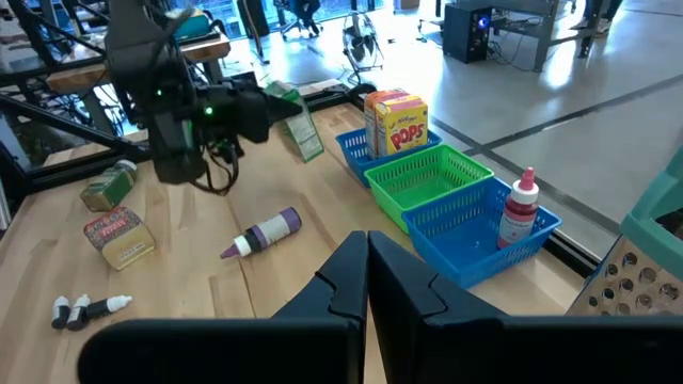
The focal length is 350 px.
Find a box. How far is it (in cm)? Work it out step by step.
Pixel: (399, 112)
Edges: (400, 99), (403, 150)
Span in pixels = √((403 − 400)² + (150 − 99)²) = 51 px
Physical span ≈ 8.0 cm
Depth = focal length × physical span / span in pixels = 350 × 8.0 / 51 = 54.9 cm
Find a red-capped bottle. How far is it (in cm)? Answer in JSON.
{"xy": [518, 219], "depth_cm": 39.7}
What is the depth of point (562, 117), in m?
2.343
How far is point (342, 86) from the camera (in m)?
0.910
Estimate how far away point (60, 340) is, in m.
0.409
